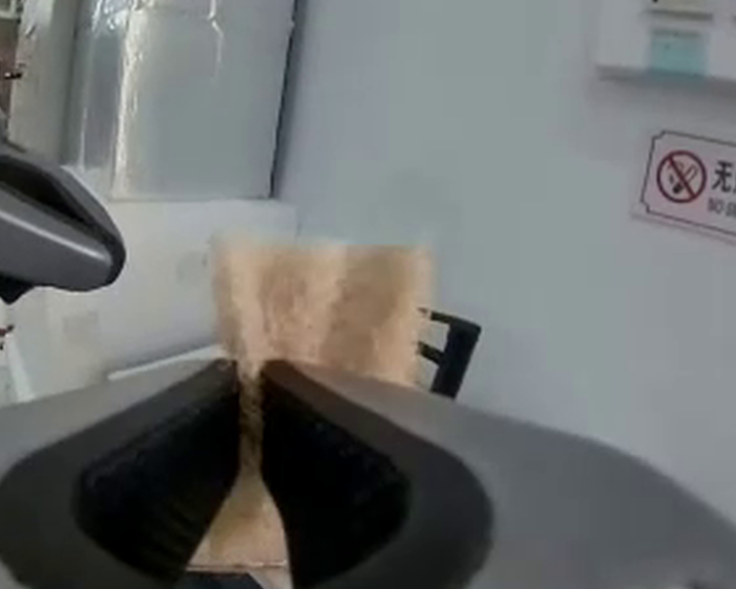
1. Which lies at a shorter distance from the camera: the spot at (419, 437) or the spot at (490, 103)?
spot at (419, 437)
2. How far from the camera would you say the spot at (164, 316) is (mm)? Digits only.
646
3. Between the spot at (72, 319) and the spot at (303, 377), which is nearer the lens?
spot at (303, 377)
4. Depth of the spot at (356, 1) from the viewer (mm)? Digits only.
652
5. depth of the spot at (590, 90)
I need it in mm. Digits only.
508
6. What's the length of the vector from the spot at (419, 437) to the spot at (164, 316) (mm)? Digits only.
668
